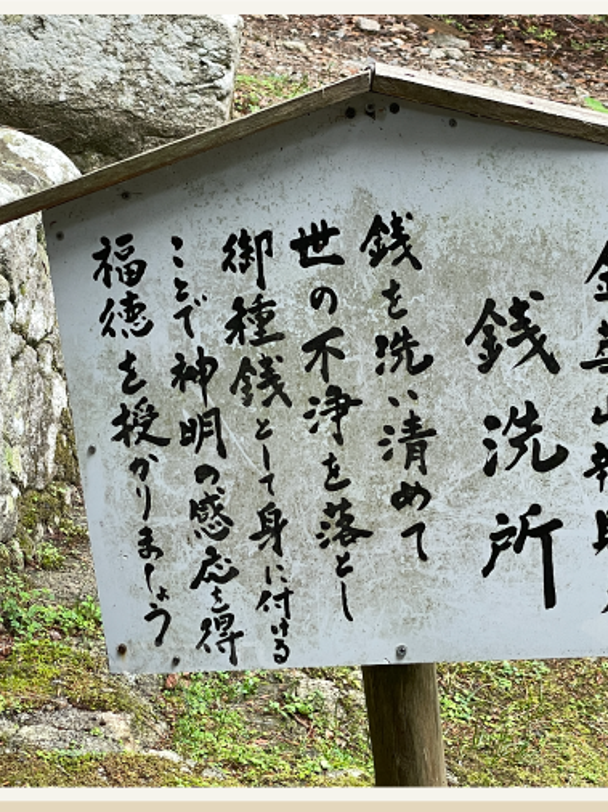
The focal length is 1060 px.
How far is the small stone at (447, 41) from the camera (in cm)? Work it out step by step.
Edges: (430, 38), (470, 45)
Physical size ≈ 28.3 cm
Apparent size = √((470 − 430)² + (45 − 38)²) = 41 px
Distance from the camera = focal length × physical size ÷ apparent size = 1060 × 28.3 ÷ 41 = 731.7 cm
